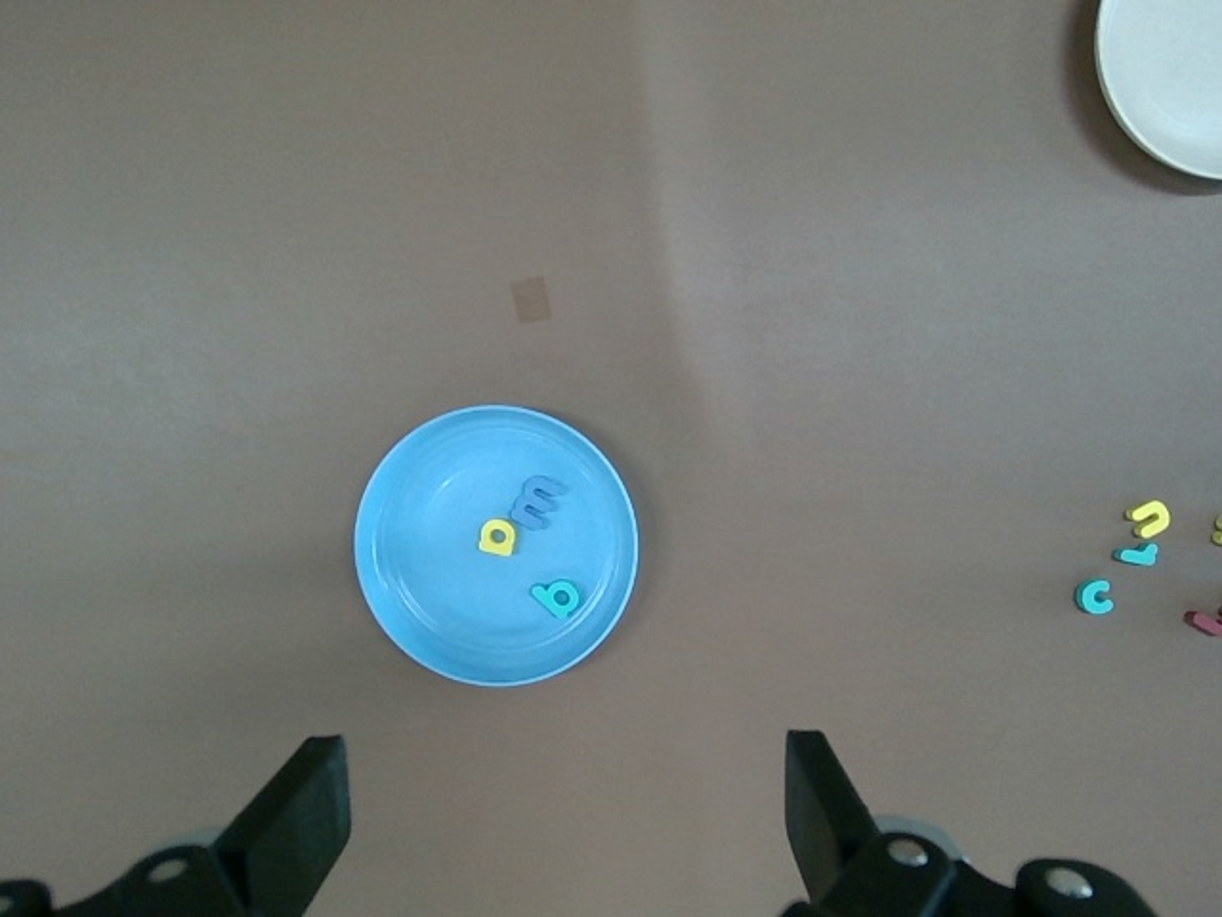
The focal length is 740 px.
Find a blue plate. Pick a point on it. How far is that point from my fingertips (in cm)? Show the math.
Where the fingertips would meet: at (570, 746), depth ≈ 16.4 cm
Blue plate: at (485, 616), depth ≈ 54.0 cm
Forward = object depth − fingertip depth = 54.0 − 16.4 = 37.6 cm
Right of the fingertips ≈ -8.5 cm
Down from the fingertips ≈ 4.7 cm
Distance = √(forward² + right² + down²) = √(37.6² + (-8.5)² + 4.7²) = 38.8 cm
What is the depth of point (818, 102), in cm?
51.3
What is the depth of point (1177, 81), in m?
0.507
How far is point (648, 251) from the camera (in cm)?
52.1
